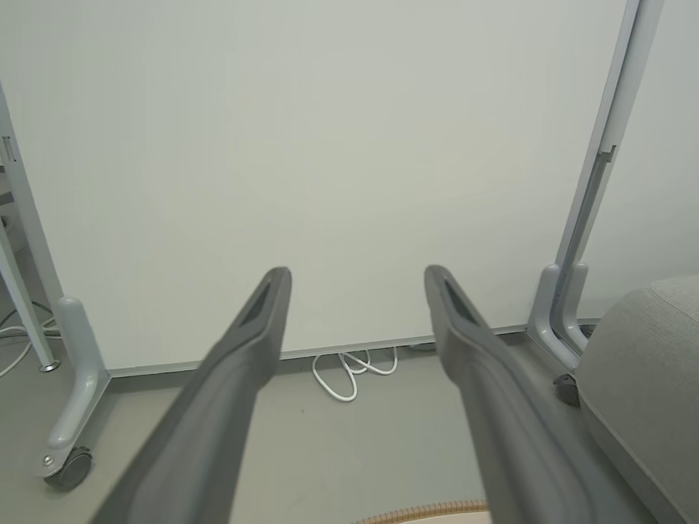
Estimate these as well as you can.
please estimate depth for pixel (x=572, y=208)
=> 71.9cm
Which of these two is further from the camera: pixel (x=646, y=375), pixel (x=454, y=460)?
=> pixel (x=454, y=460)
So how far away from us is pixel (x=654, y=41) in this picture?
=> 57.9cm
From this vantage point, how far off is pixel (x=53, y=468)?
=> 54.5cm
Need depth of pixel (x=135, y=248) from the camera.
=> 60.6cm
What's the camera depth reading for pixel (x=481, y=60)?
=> 55.6cm
